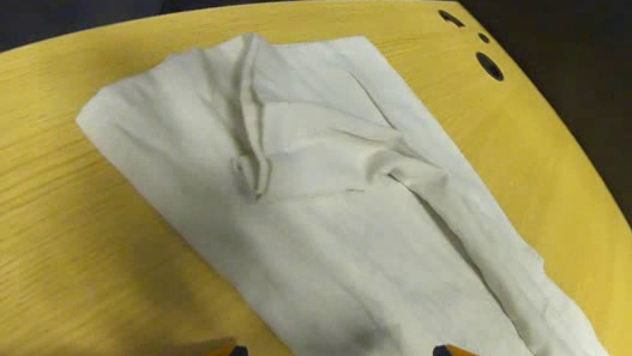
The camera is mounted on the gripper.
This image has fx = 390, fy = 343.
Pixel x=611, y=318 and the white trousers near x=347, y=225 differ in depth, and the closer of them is the white trousers near x=347, y=225.
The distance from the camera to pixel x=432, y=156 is 27 cm.
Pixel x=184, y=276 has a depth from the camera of 15 cm.
